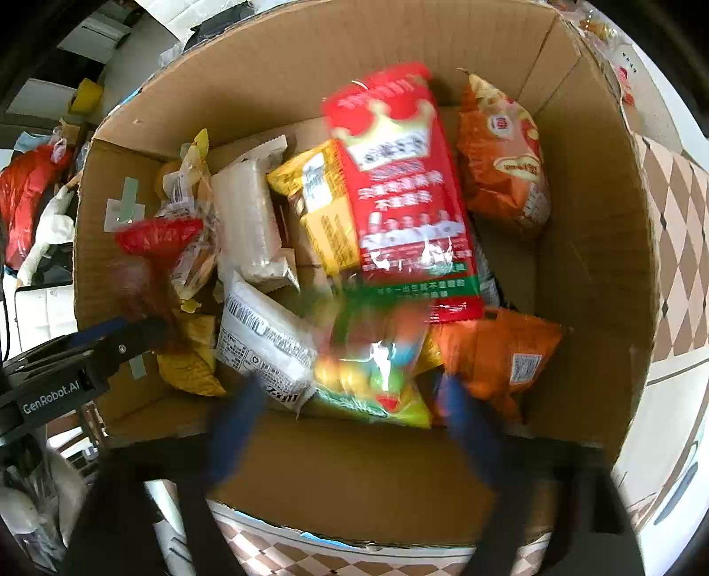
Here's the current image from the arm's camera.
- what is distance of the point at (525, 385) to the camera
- approximately 11.0 centimeters
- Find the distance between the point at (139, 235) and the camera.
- approximately 12.1 centimeters
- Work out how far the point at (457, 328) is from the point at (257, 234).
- approximately 12.9 centimeters
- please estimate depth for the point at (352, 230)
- approximately 13.7 centimeters
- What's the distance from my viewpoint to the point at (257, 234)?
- approximately 16.3 centimeters
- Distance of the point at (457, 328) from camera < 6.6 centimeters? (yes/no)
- no
